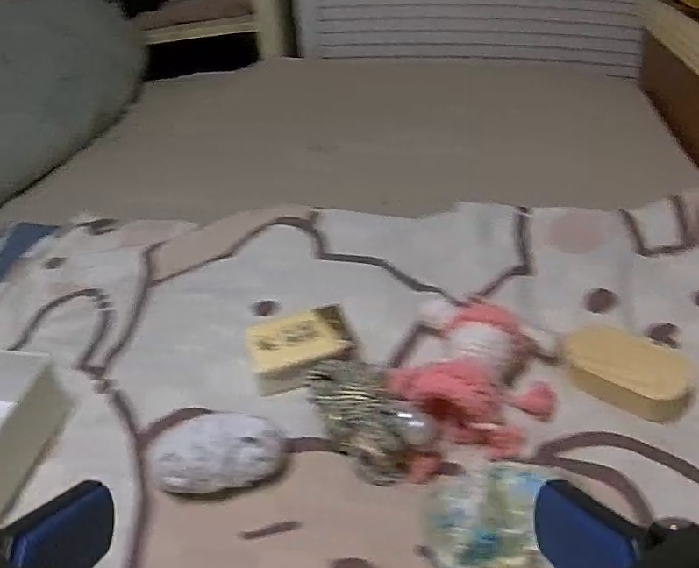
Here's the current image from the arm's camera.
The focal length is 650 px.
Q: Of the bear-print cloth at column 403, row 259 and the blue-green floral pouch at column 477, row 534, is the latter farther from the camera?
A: No
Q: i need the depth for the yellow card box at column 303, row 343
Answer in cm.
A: 44.3 centimeters
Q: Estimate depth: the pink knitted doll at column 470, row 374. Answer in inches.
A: 14.6 inches
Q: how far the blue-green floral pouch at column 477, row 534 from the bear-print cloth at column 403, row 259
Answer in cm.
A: 29.7 centimeters
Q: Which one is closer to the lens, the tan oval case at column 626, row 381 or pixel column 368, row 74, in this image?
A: The tan oval case at column 626, row 381
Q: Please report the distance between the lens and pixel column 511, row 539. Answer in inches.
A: 11.8 inches
